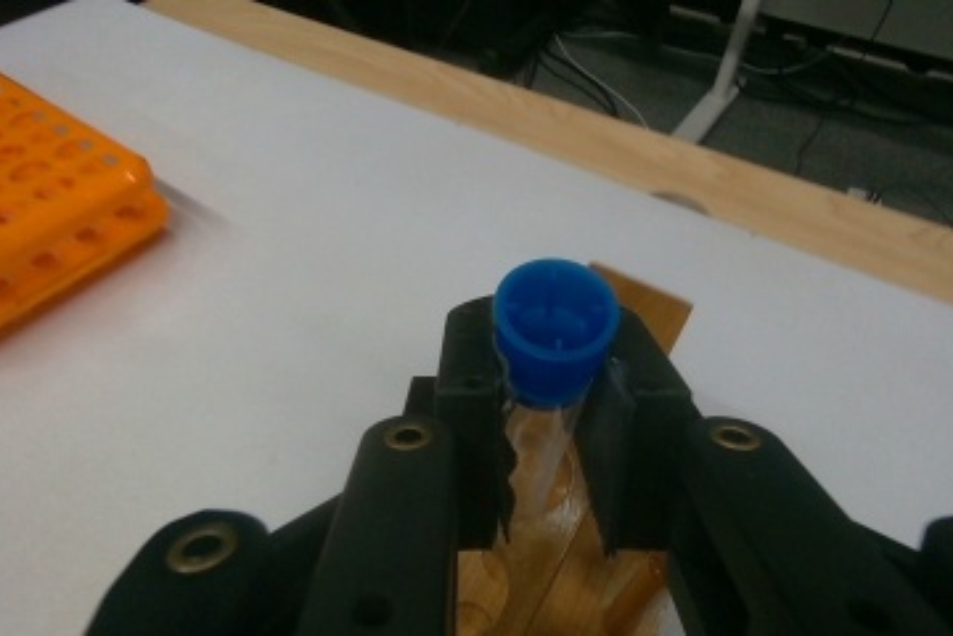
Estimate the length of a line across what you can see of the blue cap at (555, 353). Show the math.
True size ≈ 2.1 cm
Edge pixels: (555, 261), (555, 404)
Apparent size = 404 - 261 = 143 px
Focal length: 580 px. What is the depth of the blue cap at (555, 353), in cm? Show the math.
Depth = focal length × true size / apparent size = 580 × 2.1 / 143 = 8.5 cm
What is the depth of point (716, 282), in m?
0.298
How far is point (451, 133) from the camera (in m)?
0.383
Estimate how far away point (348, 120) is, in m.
0.391
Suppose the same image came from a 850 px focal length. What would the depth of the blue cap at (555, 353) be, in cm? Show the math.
Depth = focal length × true size / apparent size = 850 × 2.1 / 143 = 12.5 cm
